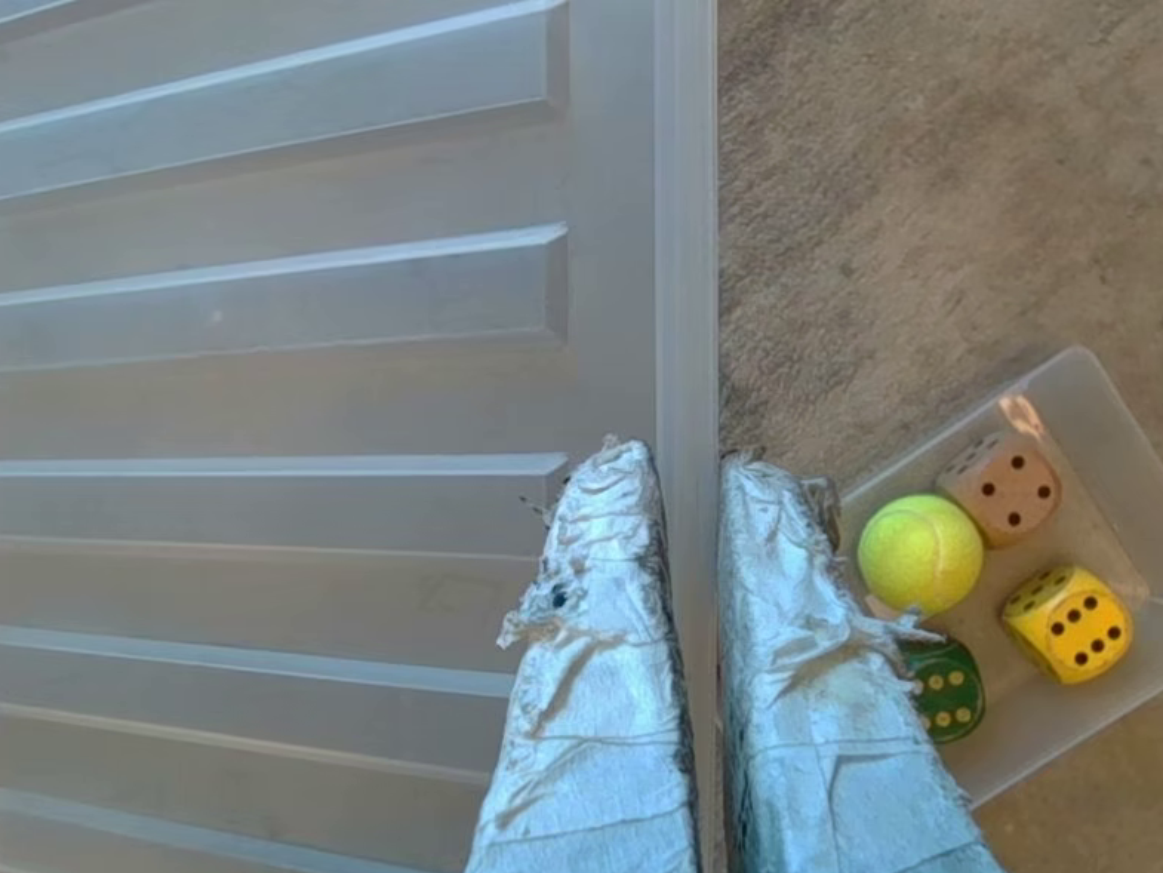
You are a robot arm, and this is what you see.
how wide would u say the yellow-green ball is around 63 millimetres
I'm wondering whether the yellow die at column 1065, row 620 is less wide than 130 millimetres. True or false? true
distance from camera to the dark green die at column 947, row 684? around 508 millimetres
